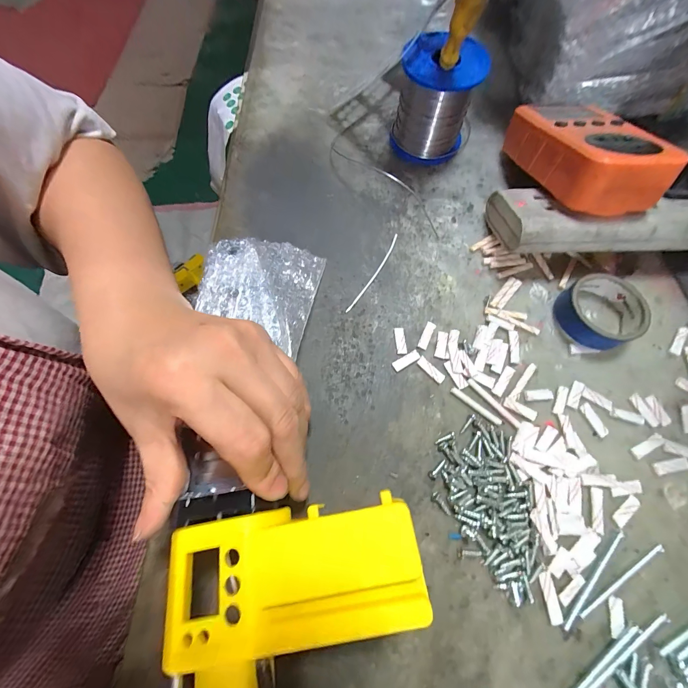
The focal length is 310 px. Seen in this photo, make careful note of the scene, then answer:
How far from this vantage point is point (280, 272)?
0.727 feet

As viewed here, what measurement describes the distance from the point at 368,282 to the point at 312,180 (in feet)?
0.373

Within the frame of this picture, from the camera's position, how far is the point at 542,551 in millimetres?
174

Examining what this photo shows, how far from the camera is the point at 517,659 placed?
6.33 inches

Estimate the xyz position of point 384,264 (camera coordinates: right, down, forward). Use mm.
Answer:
(32, -63, 243)

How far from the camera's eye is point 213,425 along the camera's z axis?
119mm

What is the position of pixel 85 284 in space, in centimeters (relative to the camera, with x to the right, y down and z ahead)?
(-14.5, -3.3, 17.1)

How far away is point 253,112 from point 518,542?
0.411 m

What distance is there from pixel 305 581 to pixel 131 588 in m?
0.248

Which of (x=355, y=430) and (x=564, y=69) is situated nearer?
(x=355, y=430)

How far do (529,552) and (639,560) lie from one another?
0.210 ft

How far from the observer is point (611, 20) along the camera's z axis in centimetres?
23.5

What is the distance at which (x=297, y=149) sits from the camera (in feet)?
0.930

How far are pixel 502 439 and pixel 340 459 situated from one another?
0.340 ft

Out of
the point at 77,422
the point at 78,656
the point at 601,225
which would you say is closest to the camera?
the point at 77,422

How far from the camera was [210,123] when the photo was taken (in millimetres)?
333

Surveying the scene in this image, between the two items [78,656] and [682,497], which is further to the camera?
[78,656]

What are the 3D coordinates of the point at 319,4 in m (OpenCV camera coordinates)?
(-0.029, -0.408, 0.367)

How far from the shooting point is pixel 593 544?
17.6 cm

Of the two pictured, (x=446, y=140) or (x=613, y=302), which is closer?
(x=613, y=302)

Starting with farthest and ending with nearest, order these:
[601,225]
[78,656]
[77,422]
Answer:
[78,656], [601,225], [77,422]

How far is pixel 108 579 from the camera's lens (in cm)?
25.4

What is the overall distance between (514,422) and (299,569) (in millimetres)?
154
